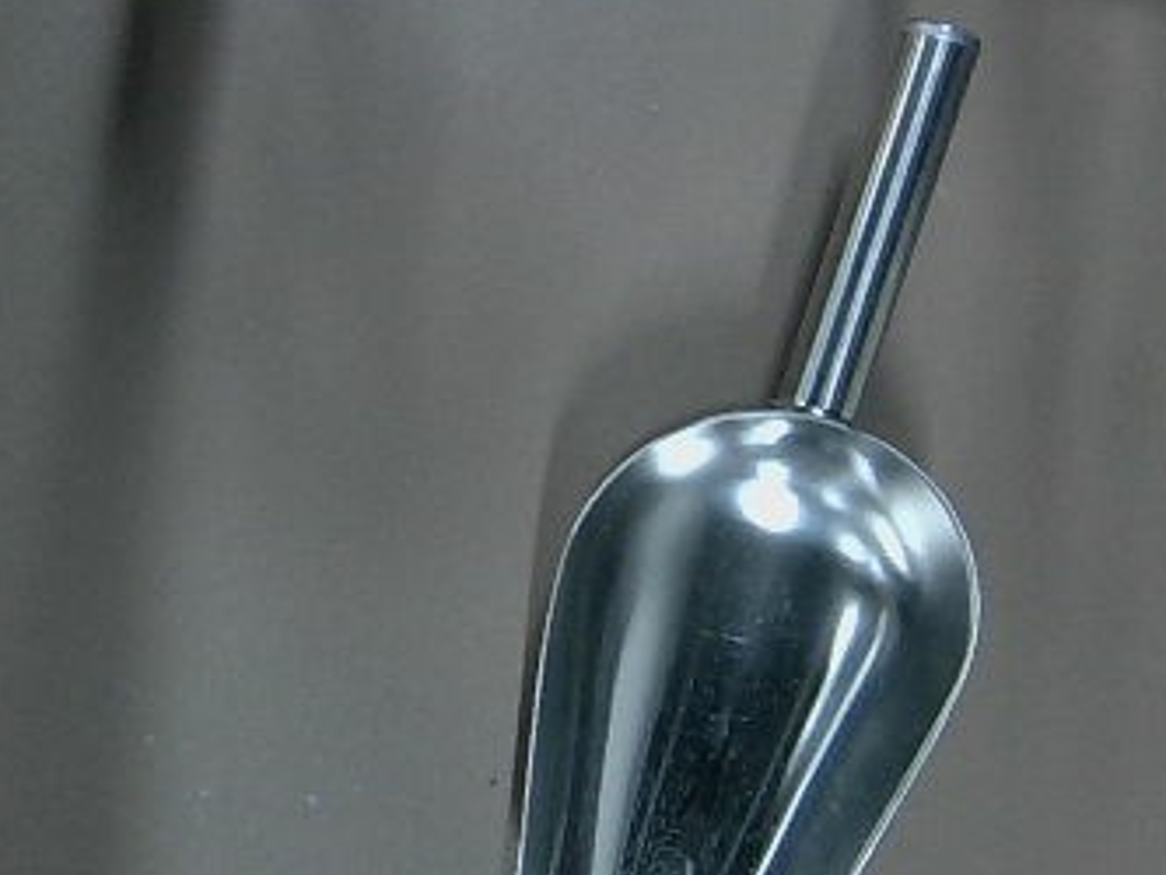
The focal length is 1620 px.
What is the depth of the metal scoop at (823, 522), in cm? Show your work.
Actual size ≈ 8.2 cm
Edge pixels: (665, 435), (977, 608)
Apparent size = √((977 - 665)² + (608 - 435)²) = 357 px
Distance = focal length · actual size / apparent size = 1620 · 8.2 / 357 = 37.2 cm
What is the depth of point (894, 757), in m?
0.378
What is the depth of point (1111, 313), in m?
0.420
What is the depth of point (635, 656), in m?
0.384
